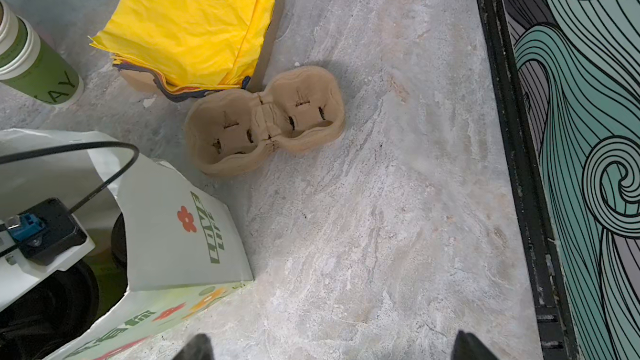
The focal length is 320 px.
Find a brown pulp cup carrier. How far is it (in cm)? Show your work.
Location: (240, 123)
Edge pixels: (187, 145), (342, 98)
Apparent span = √((342 − 187)² + (145 − 98)²) = 162 px
Physical span ≈ 22.1 cm
Distance from the camera = focal length × physical span ÷ apparent span = 320 × 22.1 ÷ 162 = 43.7 cm
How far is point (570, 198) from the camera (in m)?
0.46
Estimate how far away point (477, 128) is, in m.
0.51
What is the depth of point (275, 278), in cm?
44.1
